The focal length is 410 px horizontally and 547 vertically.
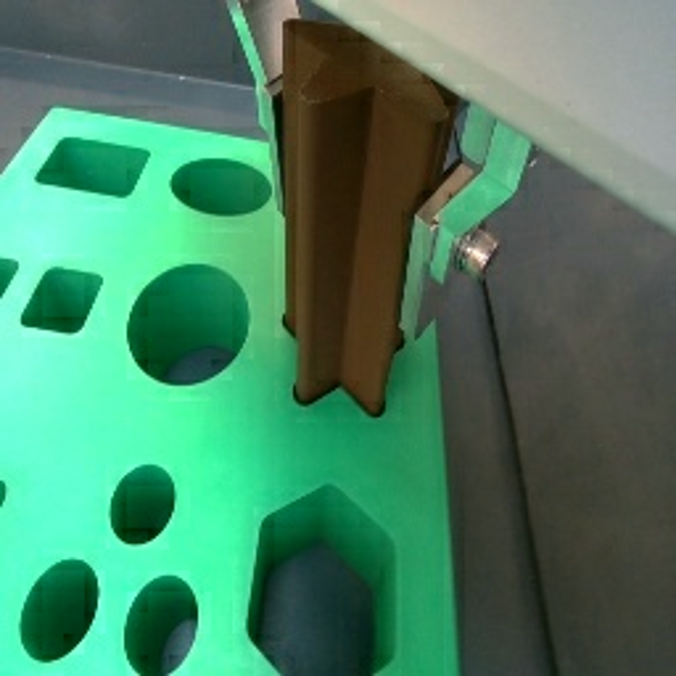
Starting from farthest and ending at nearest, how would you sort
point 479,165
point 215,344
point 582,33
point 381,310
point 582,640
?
point 215,344 → point 582,640 → point 381,310 → point 479,165 → point 582,33

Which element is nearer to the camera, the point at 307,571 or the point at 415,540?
the point at 415,540

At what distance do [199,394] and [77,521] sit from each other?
0.170ft

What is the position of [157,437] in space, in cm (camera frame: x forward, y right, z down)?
(15.5, -6.5, 2.8)

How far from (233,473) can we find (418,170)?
10.1cm

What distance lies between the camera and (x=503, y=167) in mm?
98

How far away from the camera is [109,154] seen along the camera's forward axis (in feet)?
0.791

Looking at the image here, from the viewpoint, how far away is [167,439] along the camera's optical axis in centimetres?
15.5

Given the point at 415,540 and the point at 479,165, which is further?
the point at 415,540

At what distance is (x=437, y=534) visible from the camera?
14.8 centimetres

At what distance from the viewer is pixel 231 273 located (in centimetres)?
19.7

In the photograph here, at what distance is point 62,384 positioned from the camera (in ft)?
0.527

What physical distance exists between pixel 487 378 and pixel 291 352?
0.130 metres

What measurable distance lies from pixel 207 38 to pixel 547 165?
0.287 m

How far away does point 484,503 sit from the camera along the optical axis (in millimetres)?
208

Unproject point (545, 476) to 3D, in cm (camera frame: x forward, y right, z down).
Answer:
(20.3, 10.7, 5.2)

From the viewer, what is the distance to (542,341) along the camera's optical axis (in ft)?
0.757

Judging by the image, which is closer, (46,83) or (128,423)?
(128,423)

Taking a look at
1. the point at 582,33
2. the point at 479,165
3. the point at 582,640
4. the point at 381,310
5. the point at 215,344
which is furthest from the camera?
the point at 215,344

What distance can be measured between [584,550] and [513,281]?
0.415 ft

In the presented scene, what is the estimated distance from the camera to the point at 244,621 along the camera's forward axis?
5.08 inches

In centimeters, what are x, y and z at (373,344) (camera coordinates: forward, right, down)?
(14.8, 1.5, 0.2)

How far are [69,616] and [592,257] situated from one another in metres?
0.272
